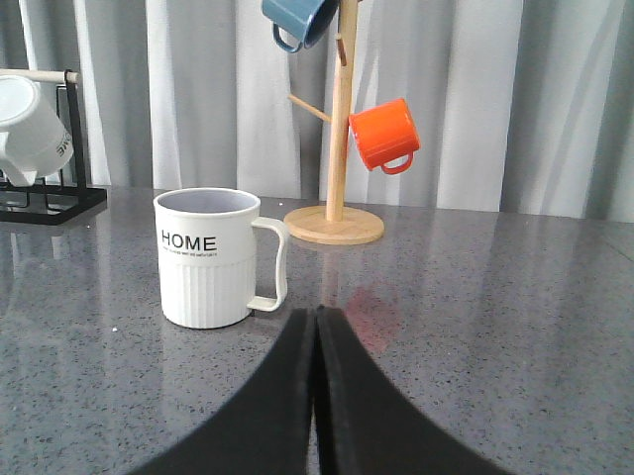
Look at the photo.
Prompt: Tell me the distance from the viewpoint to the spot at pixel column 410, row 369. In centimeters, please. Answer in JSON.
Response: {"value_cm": 34.8}

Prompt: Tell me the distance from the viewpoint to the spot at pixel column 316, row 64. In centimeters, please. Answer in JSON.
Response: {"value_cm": 73.8}

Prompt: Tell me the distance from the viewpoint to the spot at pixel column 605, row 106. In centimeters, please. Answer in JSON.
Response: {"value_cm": 70.6}

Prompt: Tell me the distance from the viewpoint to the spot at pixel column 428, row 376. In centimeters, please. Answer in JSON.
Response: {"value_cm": 34.2}

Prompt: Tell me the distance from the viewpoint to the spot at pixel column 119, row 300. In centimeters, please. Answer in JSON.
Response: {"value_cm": 42.7}

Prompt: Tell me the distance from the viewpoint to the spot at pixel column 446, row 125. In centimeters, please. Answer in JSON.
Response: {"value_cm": 72.3}

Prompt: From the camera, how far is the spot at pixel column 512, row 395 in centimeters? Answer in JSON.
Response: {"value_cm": 32.6}

